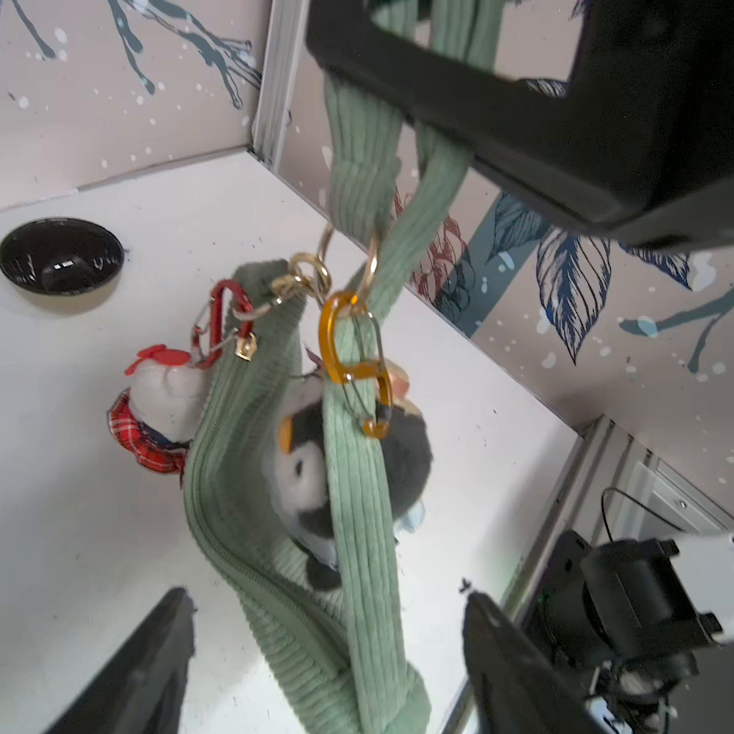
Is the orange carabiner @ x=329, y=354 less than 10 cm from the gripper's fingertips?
yes

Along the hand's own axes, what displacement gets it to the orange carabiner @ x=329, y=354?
left by 0.1 cm, up by 4.1 cm, forward by 3.8 cm

